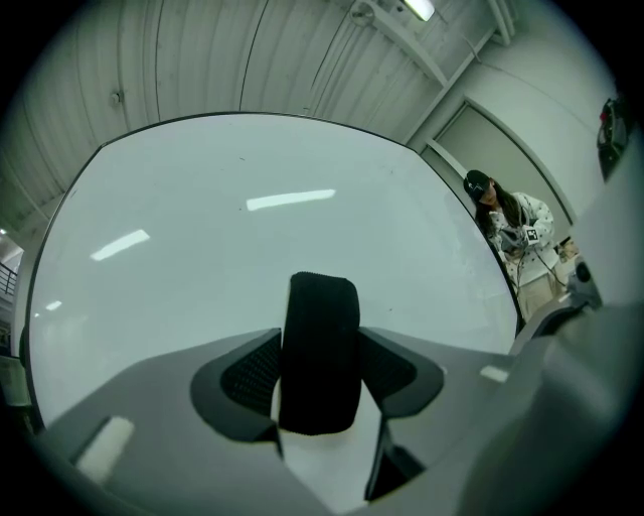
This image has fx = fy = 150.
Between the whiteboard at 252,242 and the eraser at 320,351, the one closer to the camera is the eraser.
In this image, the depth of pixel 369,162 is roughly 0.29 metres.
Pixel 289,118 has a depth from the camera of 0.29 metres.
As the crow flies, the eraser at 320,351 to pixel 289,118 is 0.45 metres.
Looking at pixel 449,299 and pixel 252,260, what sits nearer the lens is pixel 252,260.
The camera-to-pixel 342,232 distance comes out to 0.17 metres.
